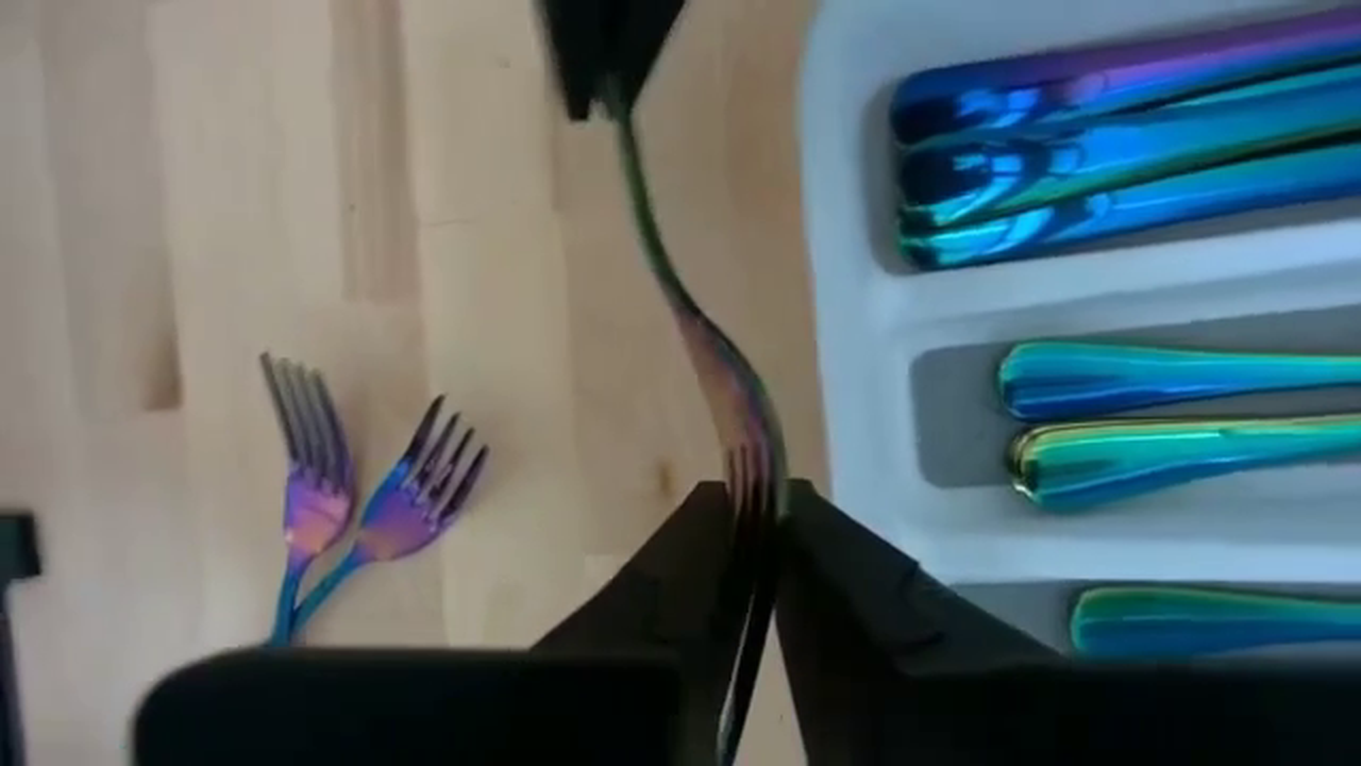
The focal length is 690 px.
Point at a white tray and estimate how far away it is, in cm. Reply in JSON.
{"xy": [1264, 528], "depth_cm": 14.7}
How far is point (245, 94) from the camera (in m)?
0.211
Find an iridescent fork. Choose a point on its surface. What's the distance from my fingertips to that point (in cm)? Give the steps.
Where the fingertips would meet: at (752, 505), depth ~ 10.9 cm
Iridescent fork: at (422, 492), depth ~ 20.2 cm
Ahead = object depth - fingertip depth = 20.2 - 10.9 = 9.3 cm
Right of the fingertips ~ -8.8 cm
Down from the fingertips ~ 1.2 cm
Total distance = sqrt(ahead**2 + right**2 + down**2) = sqrt(9.3**2 + (-8.8)**2 + 1.2**2) = 12.9 cm
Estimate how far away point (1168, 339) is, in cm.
15.1
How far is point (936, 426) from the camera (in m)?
0.166
